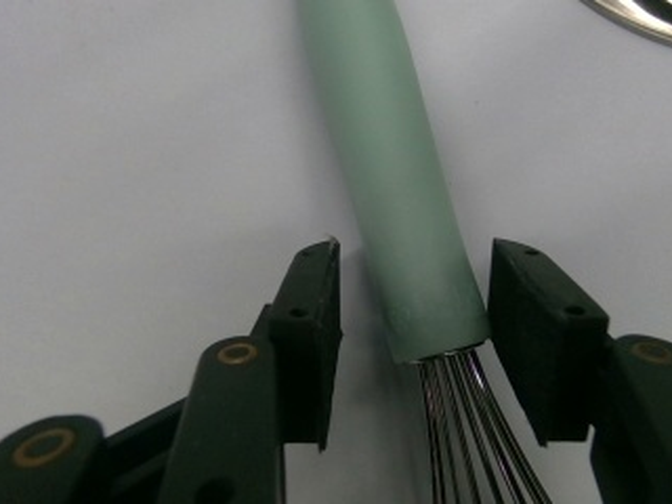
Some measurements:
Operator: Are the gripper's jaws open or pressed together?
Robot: The jaws are open, with a gap between them.
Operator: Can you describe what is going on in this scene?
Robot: A dark gripper is positioned with its two fingers on either side of a whisk that has a soft green handle and thin metal wires. The whisk lies on a plain, pale surface. The edge of a shiny metal object peeks in at the top right corner.
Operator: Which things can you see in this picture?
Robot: I can see a whisk with a green handle, two dark gripper fingers, and part of a shiny metal object in the top right corner, all against a pale surface.
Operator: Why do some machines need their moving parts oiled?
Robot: Oil reduces friction between moving parts, so they run smoothly and wear out more slowly.
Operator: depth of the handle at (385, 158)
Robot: Maybe 89 millimeters.
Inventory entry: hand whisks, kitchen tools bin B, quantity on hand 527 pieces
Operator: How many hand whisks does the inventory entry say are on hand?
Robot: 527 pieces
